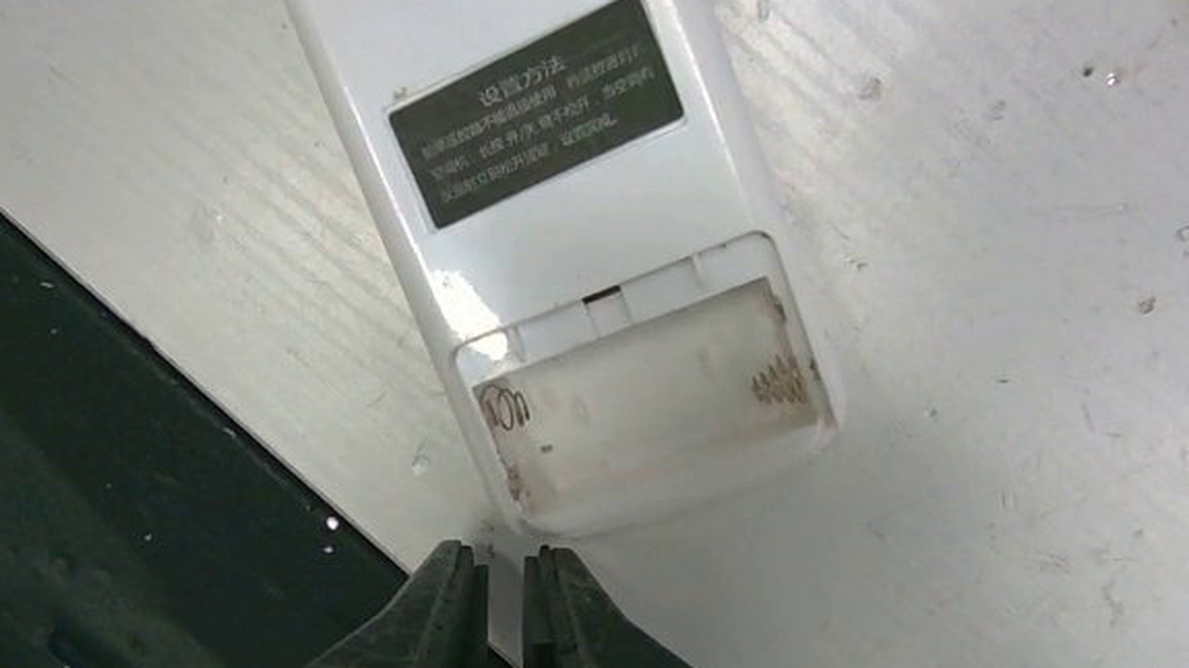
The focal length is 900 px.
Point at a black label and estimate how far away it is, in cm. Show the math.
Pixel: (573, 94)
Edges: (410, 168), (661, 54)
Span in the image = √((661 − 410)² + (168 − 54)²) = 276 px
Physical span ≈ 3.7 cm
Depth = focal length × physical span ÷ span in the image = 900 × 3.7 ÷ 276 = 12.1 cm
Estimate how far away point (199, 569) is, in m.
0.166
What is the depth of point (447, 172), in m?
0.124
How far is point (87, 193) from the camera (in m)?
0.152
